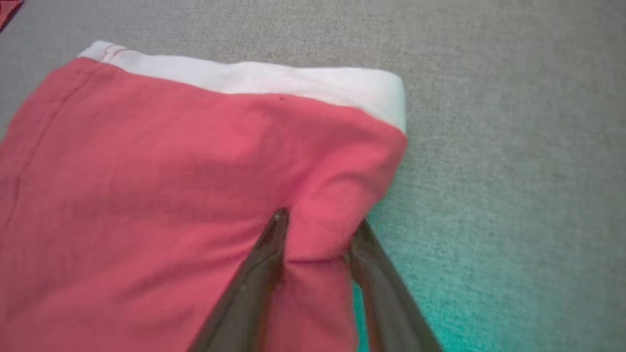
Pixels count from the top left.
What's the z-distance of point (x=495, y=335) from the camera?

Close to 3 inches.

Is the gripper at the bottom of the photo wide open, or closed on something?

Closed on something

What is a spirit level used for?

It is used to check whether a surface is perfectly horizontal or vertical.

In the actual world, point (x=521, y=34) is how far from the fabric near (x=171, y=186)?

About 7 inches apart.

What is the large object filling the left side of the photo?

It is a piece of pinkish-red cloth with a white edge.

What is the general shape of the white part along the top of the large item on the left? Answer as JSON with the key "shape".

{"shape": "long narrow strip"}

